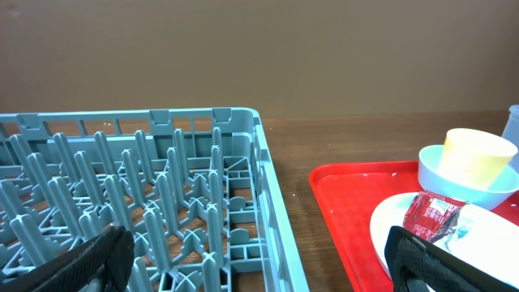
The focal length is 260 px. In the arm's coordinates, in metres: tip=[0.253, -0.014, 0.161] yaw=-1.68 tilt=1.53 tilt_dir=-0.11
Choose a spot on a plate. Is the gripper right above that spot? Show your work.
Plate: pixel (485, 248)
Going straight down, the gripper lands: below the image
Gap right in the image ≈ 0.262 m
Gap up in the image ≈ 0.138 m
Image right, in the arm's axes = (cos(yaw), sin(yaw)) = (cos(-1.68), sin(-1.68)) = (-0.109, -0.994)
Image up, in the arm's axes = (-sin(yaw), cos(yaw)) = (0.994, -0.109)
Move = gap right × image right + gap up × image up = 0.262 × (-0.109, -0.994) + 0.138 × (0.994, -0.109) = (0.109, -0.275) m
Goal = tip + move = (0.253, -0.014) + (0.109, -0.275) = (0.362, -0.289) m
Length of the move = √(0.109² + (-0.275)²) = 0.296 m
Lined up (within 0.02 m)? 0.296 ≥ 0.02, so no
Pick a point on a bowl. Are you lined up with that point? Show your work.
Bowl: pixel (485, 198)
Going straight down, the gripper lands: below the image
Gap right in the image ≈ 0.287 m
Gap up in the image ≈ 0.189 m
Image right, in the arm's axes = (cos(yaw), sin(yaw)) = (cos(-1.68), sin(-1.68)) = (-0.109, -0.994)
Image up, in the arm's axes = (-sin(yaw), cos(yaw)) = (0.994, -0.109)
Move = gap right × image right + gap up × image up = 0.287 × (-0.109, -0.994) + 0.189 × (0.994, -0.109) = (0.157, -0.306) m
Goal = tip + move = (0.253, -0.014) + (0.157, -0.306) = (0.410, -0.320) m
Length of the move = √(0.157² + (-0.306)²) = 0.344 m
Lined up (within 0.02 m)? 0.344 ≥ 0.02, so no
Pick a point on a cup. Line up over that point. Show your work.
Cup: pixel (478, 153)
Going straight down, the gripper lands: below the image
Gap right in the image ≈ 0.274 m
Gap up in the image ≈ 0.213 m
Image right, in the arm's axes = (cos(yaw), sin(yaw)) = (cos(-1.68), sin(-1.68)) = (-0.109, -0.994)
Image up, in the arm's axes = (-sin(yaw), cos(yaw)) = (0.994, -0.109)
Move = gap right × image right + gap up × image up = 0.274 × (-0.109, -0.994) + 0.213 × (0.994, -0.109) = (0.182, -0.296) m
Goal = tip + move = (0.253, -0.014) + (0.182, -0.296) = (0.435, -0.310) m
Length of the move = √(0.182² + (-0.296)²) = 0.347 m
Lined up before moving (within 0.02 m)? 0.347 ≥ 0.02, so no
